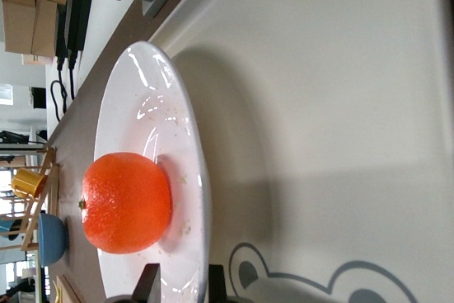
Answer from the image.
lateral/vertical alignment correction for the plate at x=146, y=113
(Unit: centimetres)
Left 3.6 centimetres, up 9.2 centimetres.

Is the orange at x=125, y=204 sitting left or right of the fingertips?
Left.

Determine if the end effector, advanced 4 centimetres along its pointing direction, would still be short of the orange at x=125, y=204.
Yes.

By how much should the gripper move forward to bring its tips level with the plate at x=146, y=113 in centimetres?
Approx. 10.2 centimetres.

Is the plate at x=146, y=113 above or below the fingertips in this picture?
Above.

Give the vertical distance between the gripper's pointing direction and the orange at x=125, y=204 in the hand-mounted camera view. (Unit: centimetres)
Up 3.0 centimetres.

